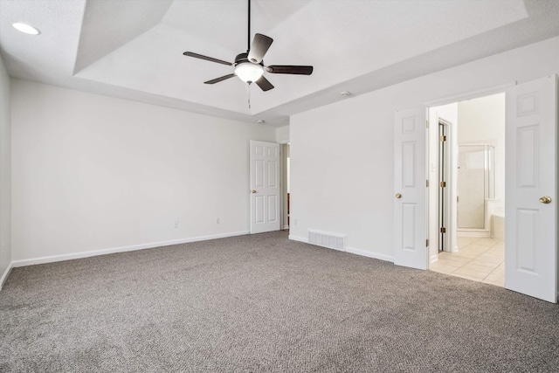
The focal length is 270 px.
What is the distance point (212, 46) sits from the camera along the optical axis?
4.14 meters

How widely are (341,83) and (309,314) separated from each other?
3007 millimetres

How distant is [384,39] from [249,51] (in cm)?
166

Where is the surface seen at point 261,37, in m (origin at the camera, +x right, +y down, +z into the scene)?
(-0.15, -1.26, 2.28)

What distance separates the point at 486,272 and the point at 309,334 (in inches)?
112

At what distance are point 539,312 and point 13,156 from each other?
6290 millimetres

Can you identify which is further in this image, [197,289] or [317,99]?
[317,99]

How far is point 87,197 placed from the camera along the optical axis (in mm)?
4223

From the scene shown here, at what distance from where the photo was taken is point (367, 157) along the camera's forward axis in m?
4.21

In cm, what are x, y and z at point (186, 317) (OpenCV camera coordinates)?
(-80, 112, 229)

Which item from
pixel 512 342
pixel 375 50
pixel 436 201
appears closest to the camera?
pixel 512 342

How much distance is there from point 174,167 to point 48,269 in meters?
2.38

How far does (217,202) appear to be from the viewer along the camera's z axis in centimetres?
571

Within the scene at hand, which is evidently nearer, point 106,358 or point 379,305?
point 106,358

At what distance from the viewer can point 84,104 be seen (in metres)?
4.19

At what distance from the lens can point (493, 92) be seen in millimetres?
3000

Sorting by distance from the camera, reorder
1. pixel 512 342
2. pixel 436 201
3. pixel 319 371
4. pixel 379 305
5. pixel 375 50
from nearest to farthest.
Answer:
pixel 319 371
pixel 512 342
pixel 379 305
pixel 375 50
pixel 436 201

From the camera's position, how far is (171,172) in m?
5.07

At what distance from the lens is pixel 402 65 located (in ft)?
10.5

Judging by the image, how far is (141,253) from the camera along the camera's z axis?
173 inches

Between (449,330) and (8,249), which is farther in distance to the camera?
(8,249)

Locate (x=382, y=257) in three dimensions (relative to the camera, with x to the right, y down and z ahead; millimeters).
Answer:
(1539, 1061, 4012)

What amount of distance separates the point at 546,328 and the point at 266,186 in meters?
5.04
